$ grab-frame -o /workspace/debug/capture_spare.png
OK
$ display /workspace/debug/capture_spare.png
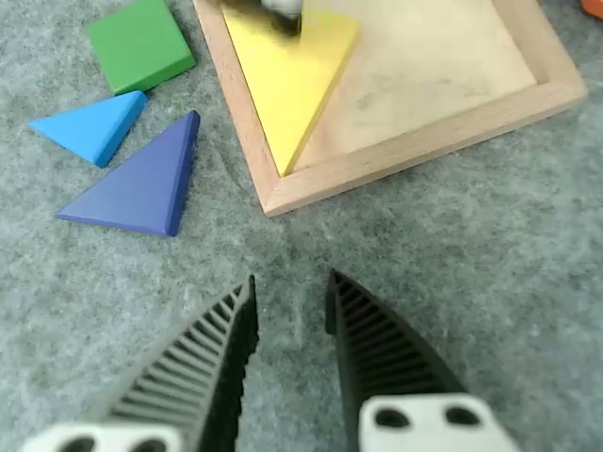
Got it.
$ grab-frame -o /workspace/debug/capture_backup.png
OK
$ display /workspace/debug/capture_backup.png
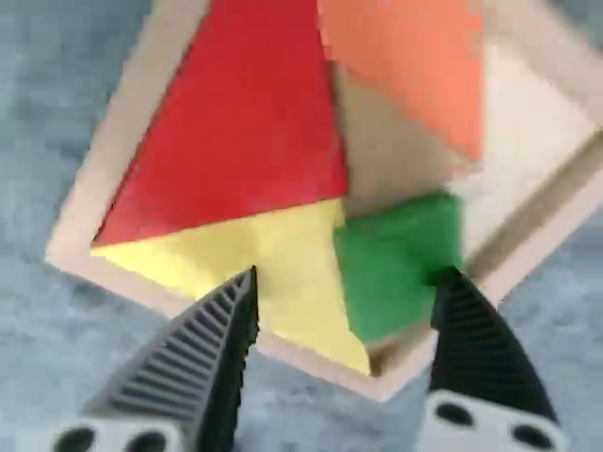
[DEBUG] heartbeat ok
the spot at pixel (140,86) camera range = 10.0 cm
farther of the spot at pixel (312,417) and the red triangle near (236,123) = the spot at pixel (312,417)
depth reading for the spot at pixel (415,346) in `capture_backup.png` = 14.3 cm
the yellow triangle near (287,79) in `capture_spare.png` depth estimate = 14.7 cm
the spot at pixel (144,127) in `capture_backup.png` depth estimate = 10.5 cm
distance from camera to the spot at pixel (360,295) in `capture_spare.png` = 11.3 cm
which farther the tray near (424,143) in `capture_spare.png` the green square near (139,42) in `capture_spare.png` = the green square
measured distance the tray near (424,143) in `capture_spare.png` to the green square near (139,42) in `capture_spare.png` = 11.1 cm
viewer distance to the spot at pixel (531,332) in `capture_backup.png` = 14.6 cm
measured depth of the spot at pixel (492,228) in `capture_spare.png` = 13.8 cm
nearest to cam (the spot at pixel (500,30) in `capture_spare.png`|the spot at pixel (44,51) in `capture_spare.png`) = the spot at pixel (500,30) in `capture_spare.png`
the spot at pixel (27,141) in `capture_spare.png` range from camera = 16.8 cm
